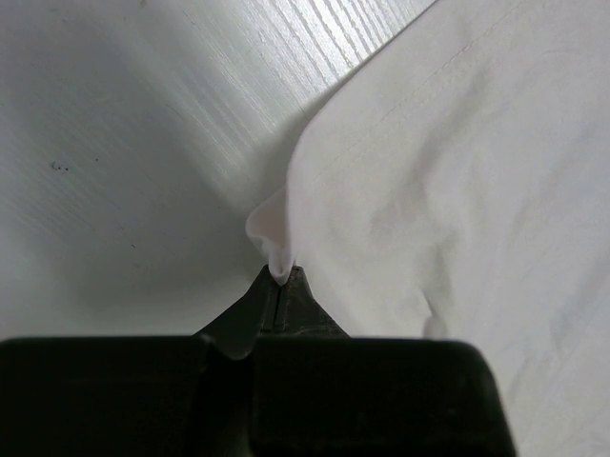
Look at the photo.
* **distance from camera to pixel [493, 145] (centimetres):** 15.8
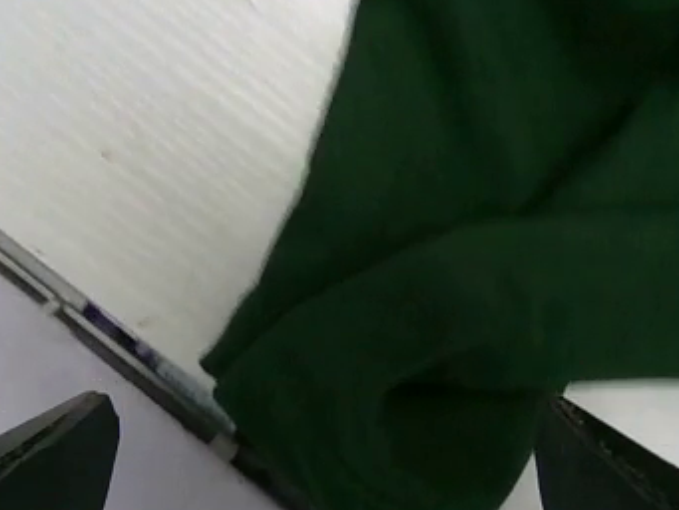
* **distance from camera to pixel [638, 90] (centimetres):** 19.3
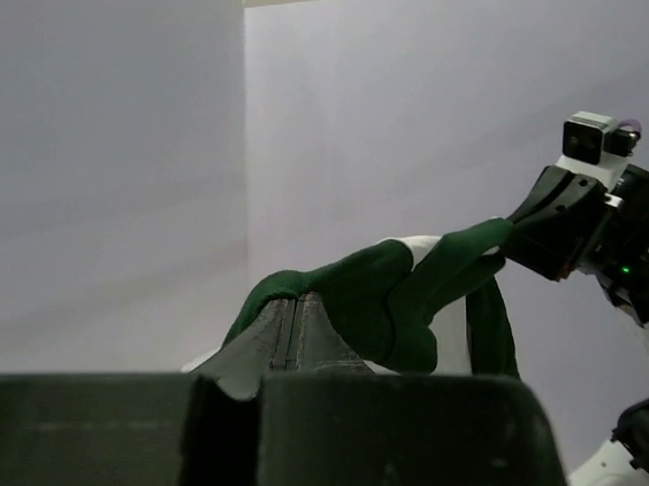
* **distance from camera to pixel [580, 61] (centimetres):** 73.5
